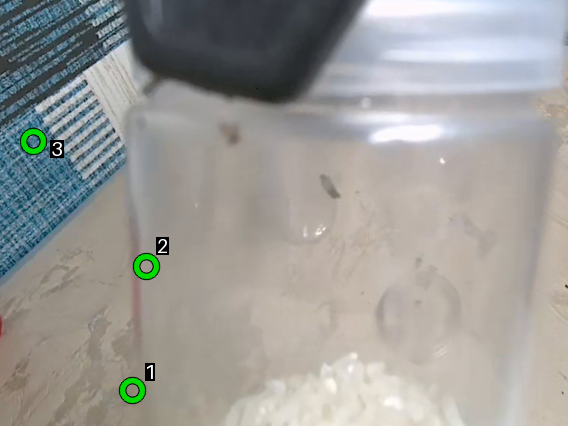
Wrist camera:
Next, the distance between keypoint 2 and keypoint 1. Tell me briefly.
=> Straight line: 35.0 cm.
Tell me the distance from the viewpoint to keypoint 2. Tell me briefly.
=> It's roughly 8.5 cm from the lens.
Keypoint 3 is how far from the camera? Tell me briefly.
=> That's 58.9 cm.
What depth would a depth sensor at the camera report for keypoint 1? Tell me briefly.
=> Its depth is about 40.2 cm.
